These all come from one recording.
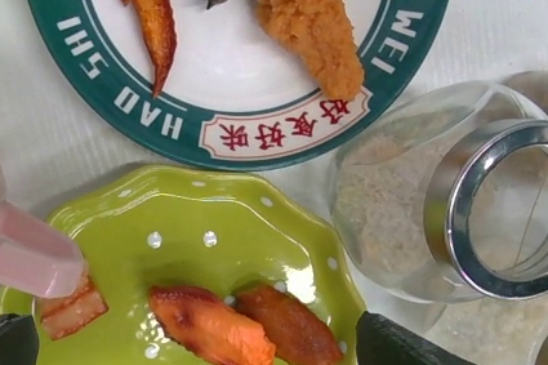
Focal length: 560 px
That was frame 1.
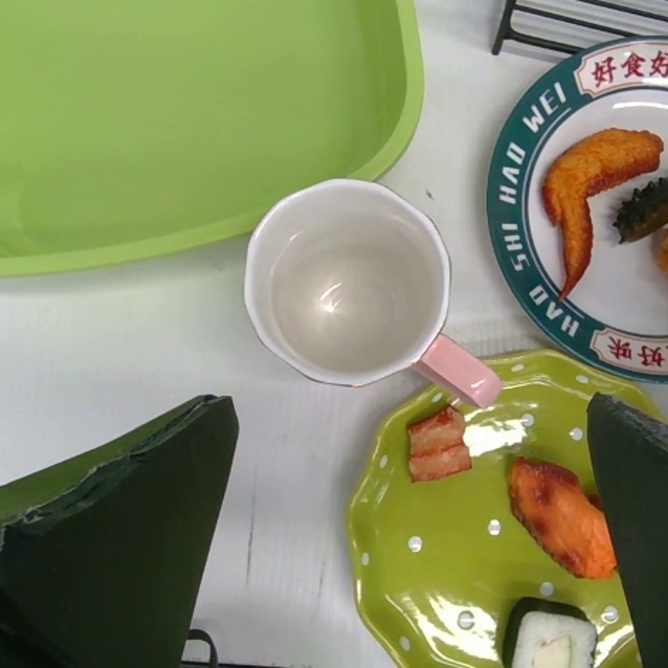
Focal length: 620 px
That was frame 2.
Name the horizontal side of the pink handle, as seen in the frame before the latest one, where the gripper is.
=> right
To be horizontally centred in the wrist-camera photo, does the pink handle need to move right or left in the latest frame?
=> left
